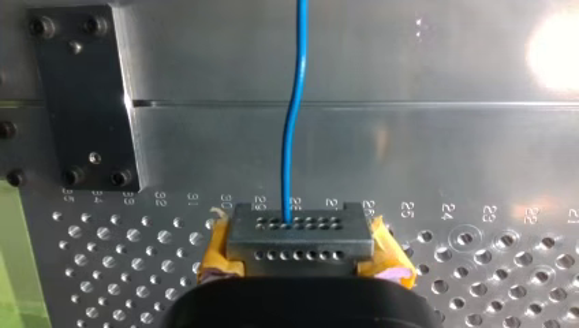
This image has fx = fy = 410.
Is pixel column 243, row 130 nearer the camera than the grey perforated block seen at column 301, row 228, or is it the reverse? grey perforated block seen at column 301, row 228
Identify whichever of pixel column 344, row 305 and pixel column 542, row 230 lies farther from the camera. pixel column 542, row 230
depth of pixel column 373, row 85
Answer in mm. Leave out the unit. 200
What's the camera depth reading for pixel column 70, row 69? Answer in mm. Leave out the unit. 219
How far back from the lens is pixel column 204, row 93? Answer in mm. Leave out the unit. 215
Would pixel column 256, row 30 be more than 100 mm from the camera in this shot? yes
